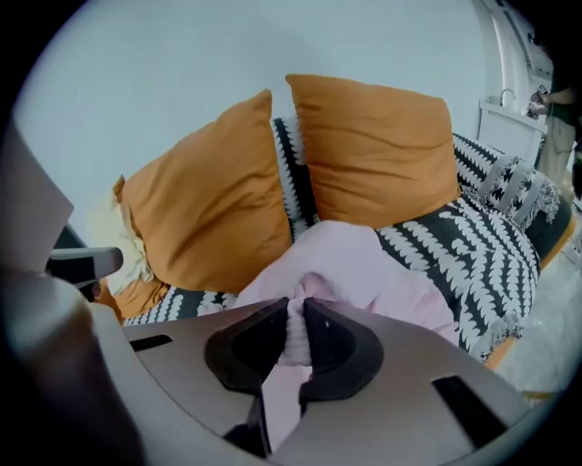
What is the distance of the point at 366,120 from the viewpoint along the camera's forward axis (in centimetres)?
20.4

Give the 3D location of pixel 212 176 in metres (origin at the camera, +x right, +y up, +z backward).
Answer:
(-0.125, 0.080, -0.174)

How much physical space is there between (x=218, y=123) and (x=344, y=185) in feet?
0.810

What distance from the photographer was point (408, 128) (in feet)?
0.698

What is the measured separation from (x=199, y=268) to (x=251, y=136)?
0.248m

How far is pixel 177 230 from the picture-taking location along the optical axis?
0.656 feet

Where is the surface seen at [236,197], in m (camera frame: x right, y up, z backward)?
(-0.092, 0.051, -0.194)

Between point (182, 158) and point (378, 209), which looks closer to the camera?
point (182, 158)

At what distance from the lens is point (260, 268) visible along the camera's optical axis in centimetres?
22.8

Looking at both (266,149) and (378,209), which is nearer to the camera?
(266,149)

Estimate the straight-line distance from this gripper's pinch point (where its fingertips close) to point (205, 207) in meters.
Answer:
0.182

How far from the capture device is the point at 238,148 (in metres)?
0.173

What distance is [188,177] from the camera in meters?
0.171

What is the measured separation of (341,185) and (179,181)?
0.290 metres

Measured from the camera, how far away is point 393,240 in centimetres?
26.2

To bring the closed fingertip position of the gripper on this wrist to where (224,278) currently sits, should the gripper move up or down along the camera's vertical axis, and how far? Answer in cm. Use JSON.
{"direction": "down", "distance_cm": 3.7}

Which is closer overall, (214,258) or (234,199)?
(234,199)

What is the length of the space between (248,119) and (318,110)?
132mm

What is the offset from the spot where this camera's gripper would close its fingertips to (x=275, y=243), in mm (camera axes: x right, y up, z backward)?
(-31, 32, -120)

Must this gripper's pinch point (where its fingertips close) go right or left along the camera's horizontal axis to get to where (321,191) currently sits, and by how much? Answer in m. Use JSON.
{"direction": "right", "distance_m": 0.058}

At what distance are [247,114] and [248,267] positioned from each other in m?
0.248

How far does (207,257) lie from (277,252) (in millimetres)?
127

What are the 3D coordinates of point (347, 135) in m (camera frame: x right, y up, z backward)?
(0.093, 0.178, -0.217)

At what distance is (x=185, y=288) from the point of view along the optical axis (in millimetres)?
244

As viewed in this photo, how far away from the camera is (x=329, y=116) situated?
0.207 m
